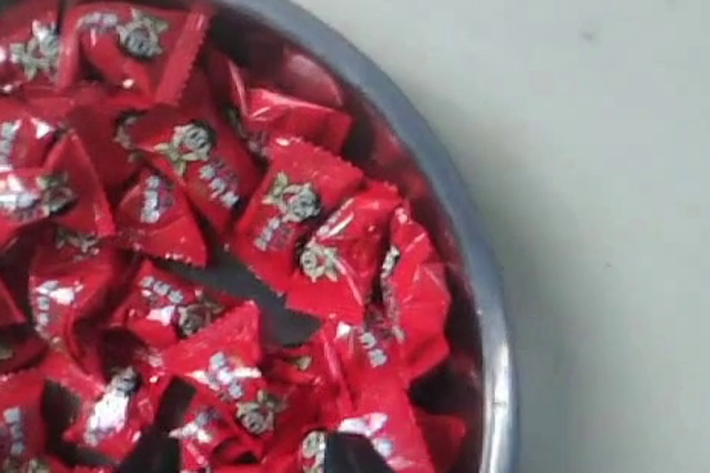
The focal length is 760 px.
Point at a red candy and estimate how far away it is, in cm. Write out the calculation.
Pixel: (308, 181)
Opposite edges: (246, 264), (323, 151)
Size in the image = √((323 - 246)² + (264 - 151)²) = 137 px
True size ≈ 3.9 cm
Distance from the camera = focal length · true size / size in the image = 760 · 3.9 / 137 = 21.6 cm
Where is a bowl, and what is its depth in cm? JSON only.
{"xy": [392, 143], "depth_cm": 19.4}
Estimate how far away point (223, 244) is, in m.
0.22
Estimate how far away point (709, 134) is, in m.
0.21
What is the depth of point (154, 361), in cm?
21.8
